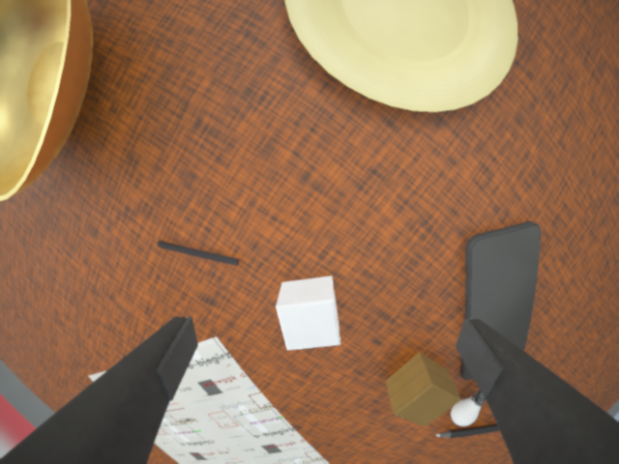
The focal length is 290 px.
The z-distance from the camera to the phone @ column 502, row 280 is 18.6cm.
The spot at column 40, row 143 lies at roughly 11.3cm from the camera.
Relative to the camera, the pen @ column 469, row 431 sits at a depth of 24.3cm.
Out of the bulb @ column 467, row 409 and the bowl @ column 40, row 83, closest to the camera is the bowl.
